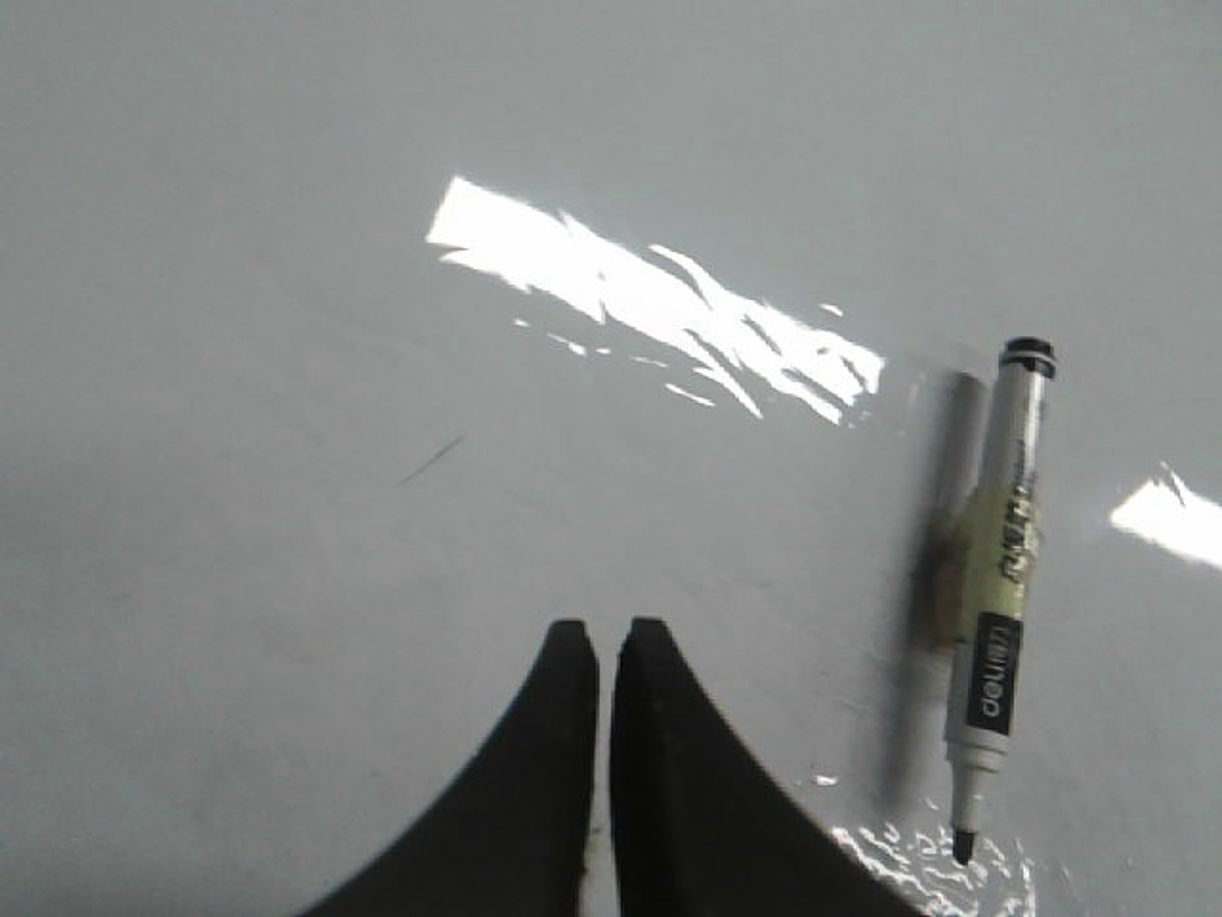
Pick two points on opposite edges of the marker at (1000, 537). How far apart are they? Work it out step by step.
Physical size ≈ 13.5 cm
Edge pixels: (966, 861), (1021, 338)
Size in the image = √((1021 - 966)² + (861 - 338)²) = 526 px
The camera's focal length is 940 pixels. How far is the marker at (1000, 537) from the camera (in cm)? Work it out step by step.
Depth = focal length · physical size / size in the image = 940 · 13.5 / 526 = 24.1 cm
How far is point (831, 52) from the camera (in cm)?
28.2
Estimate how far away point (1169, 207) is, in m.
0.327
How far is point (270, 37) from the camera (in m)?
0.218
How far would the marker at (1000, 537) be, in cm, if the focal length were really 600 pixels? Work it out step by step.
Depth = focal length · physical size / size in the image = 600 · 13.5 / 526 = 15.4 cm
